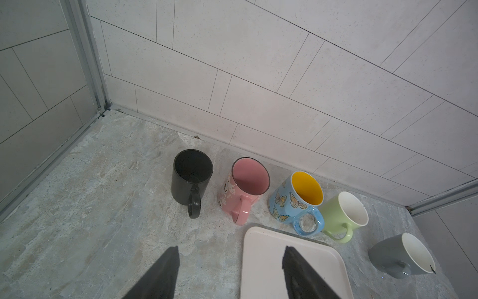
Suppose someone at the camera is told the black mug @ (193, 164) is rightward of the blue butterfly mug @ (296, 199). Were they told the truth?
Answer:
no
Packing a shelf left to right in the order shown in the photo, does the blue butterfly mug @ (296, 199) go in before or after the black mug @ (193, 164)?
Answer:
after
